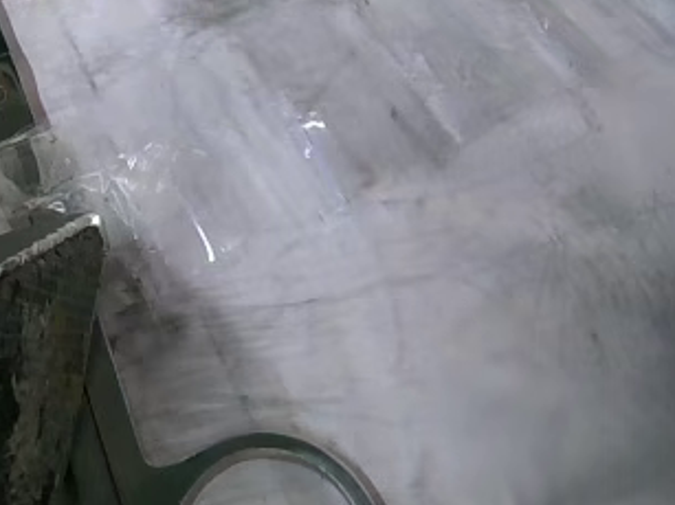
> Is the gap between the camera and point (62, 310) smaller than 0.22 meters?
yes
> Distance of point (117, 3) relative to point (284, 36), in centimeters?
Around 3.1 centimeters, point to point.
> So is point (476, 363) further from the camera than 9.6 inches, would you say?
no
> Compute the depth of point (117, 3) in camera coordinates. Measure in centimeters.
Roughly 14.0 centimeters.
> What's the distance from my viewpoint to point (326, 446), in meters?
Approximately 0.099 meters.
